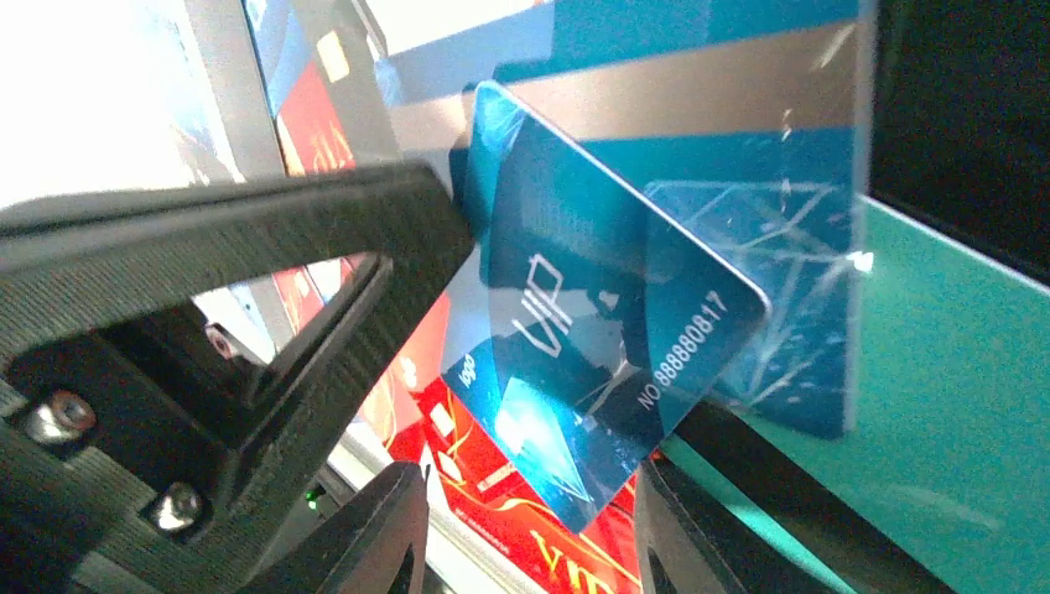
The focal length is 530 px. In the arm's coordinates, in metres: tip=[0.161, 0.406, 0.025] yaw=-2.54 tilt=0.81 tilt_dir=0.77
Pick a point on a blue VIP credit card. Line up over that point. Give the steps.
Blue VIP credit card: pixel (607, 316)
Going straight down, the gripper lands at: (588, 450)
Offset right in the picture ~ 0.003 m
Offset up in the picture ~ 0.034 m
Picture right, in the arm's axes = (cos(yaw), sin(yaw)) = (cos(-2.54), sin(-2.54)) = (-0.824, -0.566)
Picture up, in the arm's axes = (-sin(yaw), cos(yaw)) = (0.566, -0.824)
Move = offset right * picture right + offset up * picture up = 0.003 * (-0.824, -0.566) + 0.034 * (0.566, -0.824) = (0.017, -0.030) m
Goal = tip + move = (0.161, 0.406) + (0.017, -0.030) = (0.178, 0.376) m
Length of the move = sqrt(0.017**2 + (-0.030)**2) = 0.034 m
Already lined up (within 0.02 m)? 0.034 >= 0.02, so no
